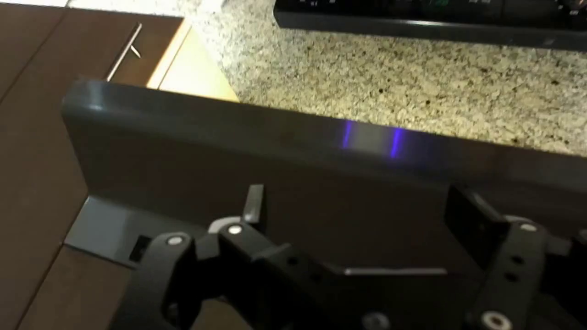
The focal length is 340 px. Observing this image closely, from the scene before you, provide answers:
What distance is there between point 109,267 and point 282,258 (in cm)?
37.3

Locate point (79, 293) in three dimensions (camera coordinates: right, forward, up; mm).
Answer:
(-246, 384, -145)

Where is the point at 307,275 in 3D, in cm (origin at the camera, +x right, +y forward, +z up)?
(0.3, 8.7, -2.8)

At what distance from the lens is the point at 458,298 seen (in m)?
0.087

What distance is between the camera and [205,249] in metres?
0.112

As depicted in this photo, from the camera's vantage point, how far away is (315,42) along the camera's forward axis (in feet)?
2.789

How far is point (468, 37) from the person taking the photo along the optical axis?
72.5 centimetres

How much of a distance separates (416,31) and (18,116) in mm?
768

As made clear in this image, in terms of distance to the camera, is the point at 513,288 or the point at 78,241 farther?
the point at 78,241

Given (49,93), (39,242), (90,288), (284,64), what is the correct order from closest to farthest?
(90,288) < (39,242) < (49,93) < (284,64)

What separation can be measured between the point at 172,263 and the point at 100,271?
36.0 cm

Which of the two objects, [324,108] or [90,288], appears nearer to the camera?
[90,288]

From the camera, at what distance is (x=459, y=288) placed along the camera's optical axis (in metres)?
0.091

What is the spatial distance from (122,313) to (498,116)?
771mm

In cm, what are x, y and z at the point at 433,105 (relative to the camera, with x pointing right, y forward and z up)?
(29.6, 72.2, 13.1)

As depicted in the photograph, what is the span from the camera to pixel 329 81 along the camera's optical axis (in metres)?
0.795

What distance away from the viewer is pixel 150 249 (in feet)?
0.342

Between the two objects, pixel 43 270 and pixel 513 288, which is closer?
pixel 513 288

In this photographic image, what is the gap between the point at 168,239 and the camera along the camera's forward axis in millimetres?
105

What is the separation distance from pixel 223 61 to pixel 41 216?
0.581 metres

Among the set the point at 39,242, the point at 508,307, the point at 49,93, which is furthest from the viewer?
the point at 49,93

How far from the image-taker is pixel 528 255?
0.097 metres

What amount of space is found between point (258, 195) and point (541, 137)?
0.715 m
